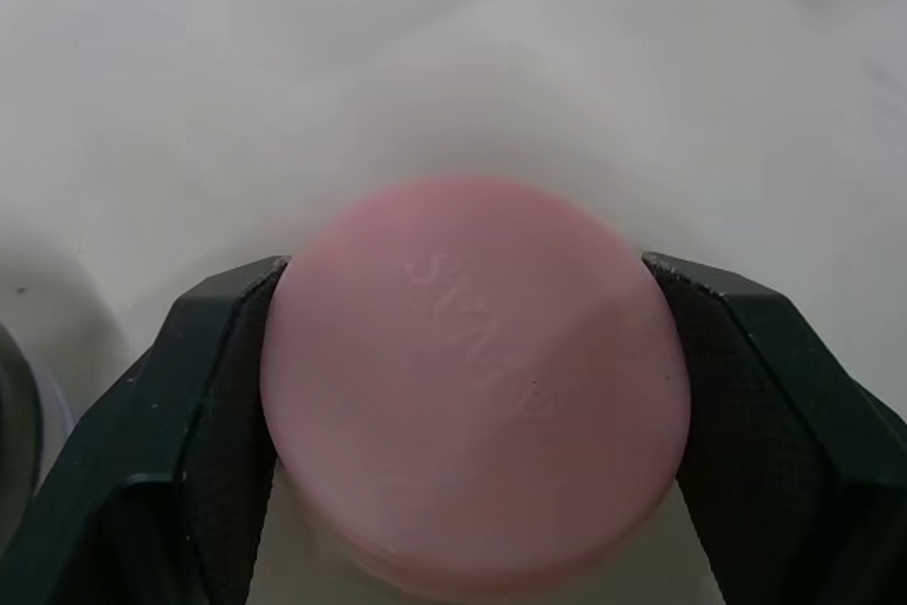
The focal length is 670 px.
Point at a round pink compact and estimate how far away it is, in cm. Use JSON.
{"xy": [477, 385], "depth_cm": 7.4}
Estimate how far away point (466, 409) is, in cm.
7.3
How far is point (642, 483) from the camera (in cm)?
6.9
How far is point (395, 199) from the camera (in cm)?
8.8
